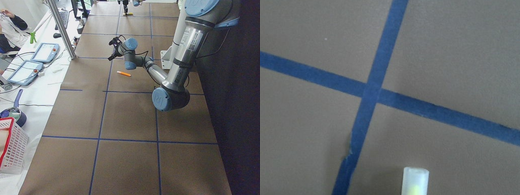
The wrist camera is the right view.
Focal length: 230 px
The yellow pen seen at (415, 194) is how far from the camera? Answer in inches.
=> 5.5in from the camera.
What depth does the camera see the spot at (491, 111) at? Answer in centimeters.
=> It's 15.4cm away.
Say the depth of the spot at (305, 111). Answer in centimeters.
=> 15.6cm or so.
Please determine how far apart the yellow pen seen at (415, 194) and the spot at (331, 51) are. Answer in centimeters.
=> Straight line: 10.6cm.
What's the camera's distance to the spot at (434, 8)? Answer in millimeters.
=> Approximately 156mm.
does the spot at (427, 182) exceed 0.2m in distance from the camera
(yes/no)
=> No
